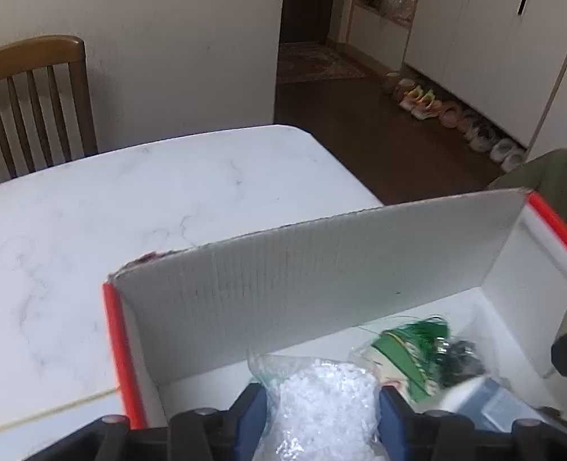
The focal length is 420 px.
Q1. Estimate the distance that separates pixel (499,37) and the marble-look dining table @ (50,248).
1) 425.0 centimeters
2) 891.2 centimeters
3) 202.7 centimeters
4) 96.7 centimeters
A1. 3

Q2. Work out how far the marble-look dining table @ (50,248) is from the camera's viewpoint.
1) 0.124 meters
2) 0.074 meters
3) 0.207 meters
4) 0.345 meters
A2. 4

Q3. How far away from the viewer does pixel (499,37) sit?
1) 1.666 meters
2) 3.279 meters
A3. 1

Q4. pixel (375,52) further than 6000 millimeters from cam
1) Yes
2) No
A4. 2

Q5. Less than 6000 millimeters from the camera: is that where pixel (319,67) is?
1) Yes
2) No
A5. 1

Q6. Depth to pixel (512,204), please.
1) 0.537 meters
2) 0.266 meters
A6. 2

